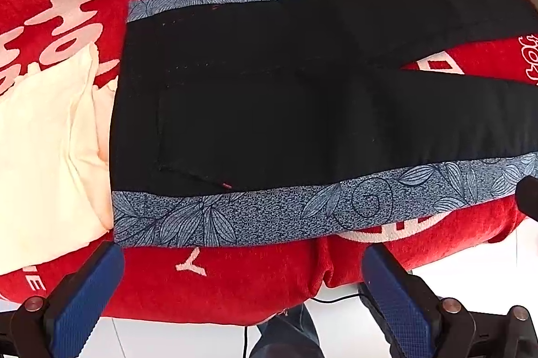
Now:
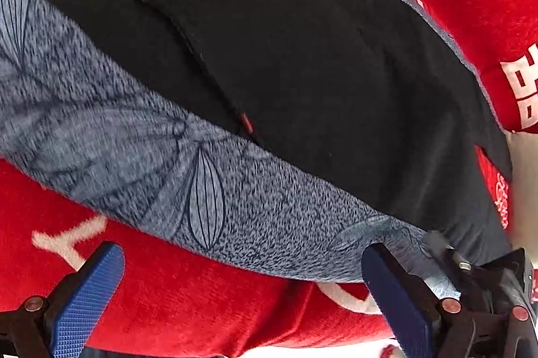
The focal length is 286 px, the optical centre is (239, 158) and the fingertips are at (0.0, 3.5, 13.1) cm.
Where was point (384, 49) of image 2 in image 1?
[294, 72]
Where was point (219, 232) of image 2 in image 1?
[234, 234]
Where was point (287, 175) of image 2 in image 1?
[254, 197]
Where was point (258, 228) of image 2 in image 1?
[250, 225]
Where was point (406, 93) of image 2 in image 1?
[321, 91]
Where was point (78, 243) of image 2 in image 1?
[193, 261]
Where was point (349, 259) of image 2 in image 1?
[320, 218]
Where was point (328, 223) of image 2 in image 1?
[291, 207]
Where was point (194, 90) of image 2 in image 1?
[200, 186]
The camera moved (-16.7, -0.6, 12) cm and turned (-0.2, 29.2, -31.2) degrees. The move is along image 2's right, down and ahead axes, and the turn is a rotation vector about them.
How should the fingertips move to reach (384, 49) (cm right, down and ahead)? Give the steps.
In image 1: (294, 72)
Lens distortion: too large to triangulate
Depth by eye ~ 19.9 cm
Right of the camera ~ 11.8 cm
Down from the camera ~ -8.9 cm
Offset = (right, down, depth) - fingertips = (11.8, -8.9, 19.9) - (0.0, 3.5, 13.1) = (11.8, -12.4, 6.8) cm
Between the fingers? no
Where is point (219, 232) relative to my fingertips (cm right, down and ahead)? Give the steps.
In image 1: (234, 234)
Lens distortion: small
Corrected for the turn = (234, 234) rotated by (0.2, -29.2, 31.2) degrees = (31, 187)
Disparity in x = 31 - 219 = -188 px
Pixels from centre = 31 - 239 = -208 px
Depth = (focal length * move right - pixels from centre * move ahead) / disparity = (286 * (-16.7) - (-208) * 12) / (-188) = (-4776.2 - (-2496)) / (-188) = -2280.2 / (-188) = 12.1 cm
Right of the camera = (x - centre x) * depth / focal length = (219 - 239) * 12.1 / 286 = -0.8 cm
Down from the camera = (y - centre y) * depth / focal length = (232 - 158) * 12.1 / 286 = 3.1 cm
Offset = (right, down, depth) - fingertips = (-0.8, 3.1, 12.1) - (0.0, 3.5, 13.1) = (-0.8, -0.4, -1.0) cm
Between the fingers? yes
